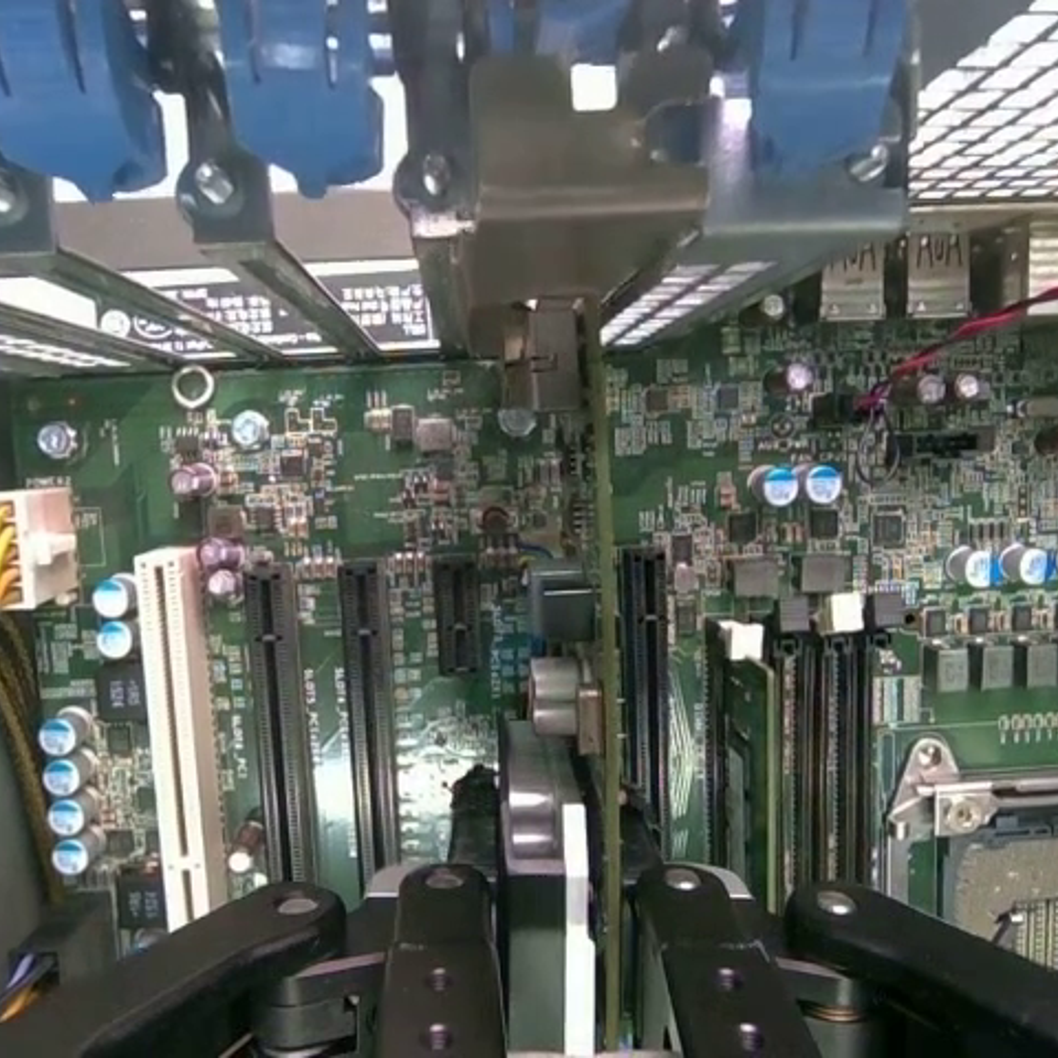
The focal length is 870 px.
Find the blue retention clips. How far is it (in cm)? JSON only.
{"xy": [305, 91], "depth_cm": 6.8}
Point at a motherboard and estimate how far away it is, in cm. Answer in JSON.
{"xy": [854, 574], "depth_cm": 19.6}
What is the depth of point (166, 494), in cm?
18.9
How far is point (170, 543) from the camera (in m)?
0.190
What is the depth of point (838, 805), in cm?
20.1
